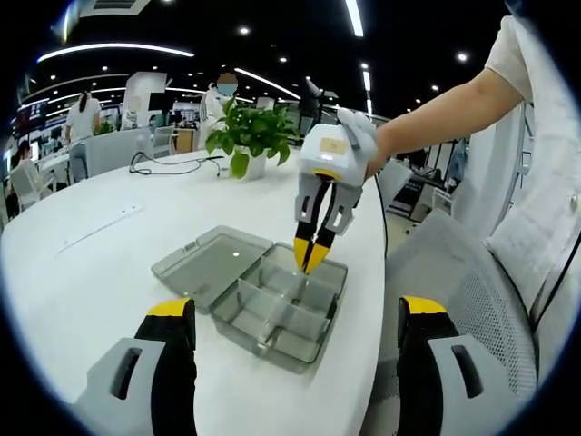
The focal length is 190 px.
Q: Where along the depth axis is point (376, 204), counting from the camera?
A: The depth is 0.705 m.
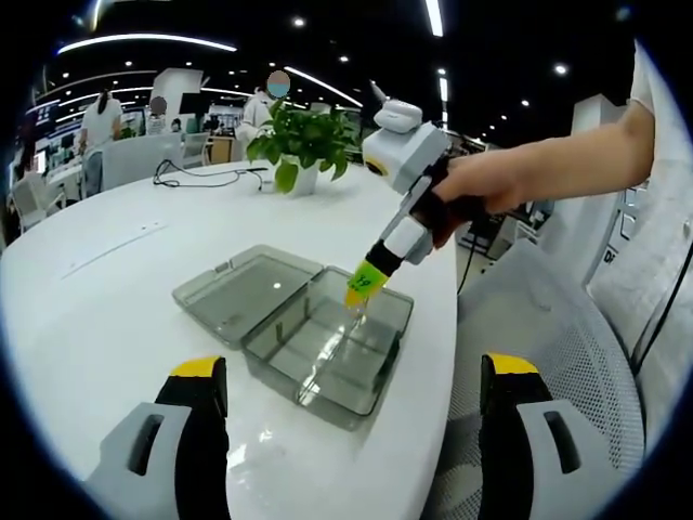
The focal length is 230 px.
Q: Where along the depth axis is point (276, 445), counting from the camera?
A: The depth is 0.128 m.
